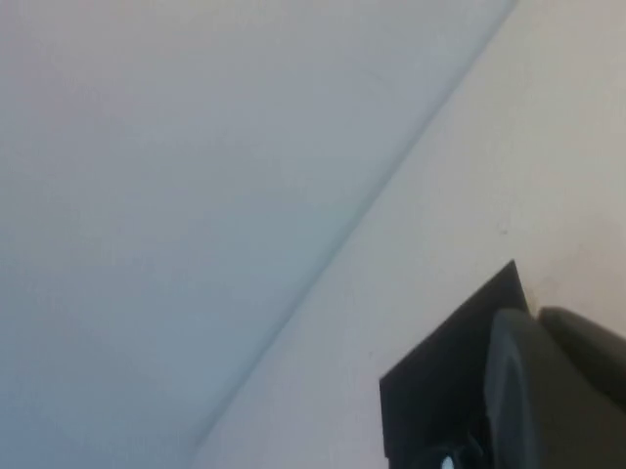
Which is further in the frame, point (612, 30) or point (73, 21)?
point (73, 21)

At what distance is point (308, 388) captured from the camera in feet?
2.657

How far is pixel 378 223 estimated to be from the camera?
83.6 centimetres

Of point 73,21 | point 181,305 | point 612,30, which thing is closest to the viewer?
point 612,30

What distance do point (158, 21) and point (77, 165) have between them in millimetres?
198

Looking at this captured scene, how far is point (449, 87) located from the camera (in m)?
0.753

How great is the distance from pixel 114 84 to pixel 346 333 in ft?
1.355

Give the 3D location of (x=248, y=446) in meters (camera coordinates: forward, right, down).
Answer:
(0.895, -0.093, 0.299)

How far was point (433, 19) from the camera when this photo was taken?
703 mm

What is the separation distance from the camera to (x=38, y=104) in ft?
2.267

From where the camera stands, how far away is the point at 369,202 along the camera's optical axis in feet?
2.714

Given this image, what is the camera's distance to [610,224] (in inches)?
15.71

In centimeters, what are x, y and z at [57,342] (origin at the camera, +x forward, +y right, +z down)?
(81.6, -34.6, 13.0)

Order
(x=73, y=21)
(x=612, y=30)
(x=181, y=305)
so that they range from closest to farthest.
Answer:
1. (x=612, y=30)
2. (x=73, y=21)
3. (x=181, y=305)

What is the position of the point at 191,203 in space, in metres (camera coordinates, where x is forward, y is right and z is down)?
(0.777, -0.157, -0.057)

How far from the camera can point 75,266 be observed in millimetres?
778

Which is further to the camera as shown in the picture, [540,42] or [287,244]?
[287,244]

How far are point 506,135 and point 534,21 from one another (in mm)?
154

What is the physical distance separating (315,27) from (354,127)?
0.438 feet

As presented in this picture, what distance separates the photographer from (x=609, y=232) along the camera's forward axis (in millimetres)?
396

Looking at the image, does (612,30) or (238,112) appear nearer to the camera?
(612,30)

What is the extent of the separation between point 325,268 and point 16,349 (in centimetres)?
44.0

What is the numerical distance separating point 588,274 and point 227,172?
0.486 m
